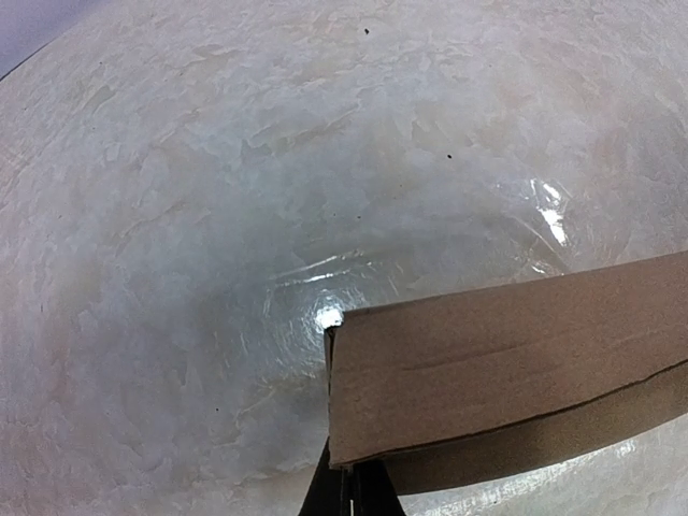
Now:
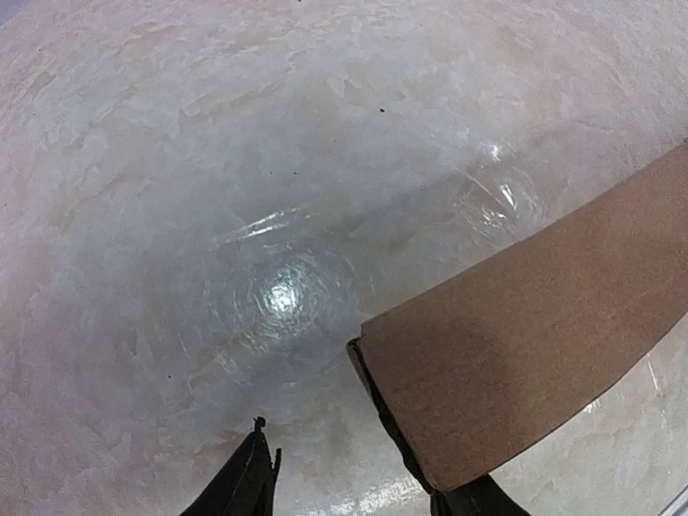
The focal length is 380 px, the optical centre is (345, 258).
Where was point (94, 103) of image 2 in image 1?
[154, 124]
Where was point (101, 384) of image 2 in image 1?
[146, 407]
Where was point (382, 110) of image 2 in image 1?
[449, 156]
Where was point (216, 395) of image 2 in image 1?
[263, 432]
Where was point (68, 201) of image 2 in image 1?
[124, 222]
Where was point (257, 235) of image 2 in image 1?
[317, 280]
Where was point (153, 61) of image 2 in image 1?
[216, 86]
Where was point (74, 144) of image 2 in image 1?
[133, 164]
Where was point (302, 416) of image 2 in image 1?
hidden
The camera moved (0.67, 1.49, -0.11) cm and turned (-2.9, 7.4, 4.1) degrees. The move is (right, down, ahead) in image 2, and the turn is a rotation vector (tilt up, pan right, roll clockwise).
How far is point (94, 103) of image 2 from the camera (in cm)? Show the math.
Match in image 1: (154, 124)
Lens distortion: too large to triangulate
Depth ≈ 22.8 cm
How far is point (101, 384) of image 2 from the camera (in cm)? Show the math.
Match in image 1: (146, 407)
Lens distortion: too large to triangulate
Depth ≈ 18.3 cm
